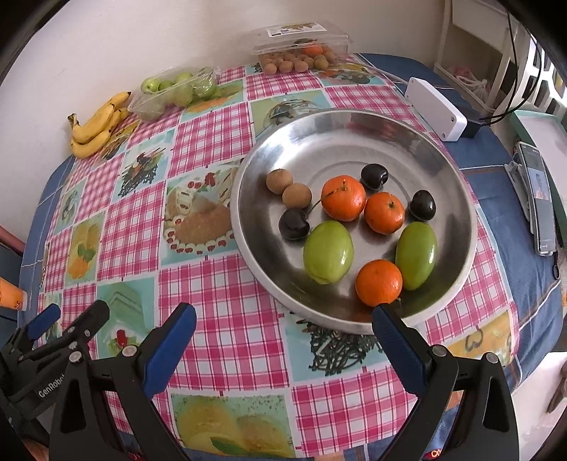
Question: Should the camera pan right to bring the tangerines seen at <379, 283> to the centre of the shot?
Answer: yes

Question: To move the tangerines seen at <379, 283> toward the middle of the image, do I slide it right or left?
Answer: left

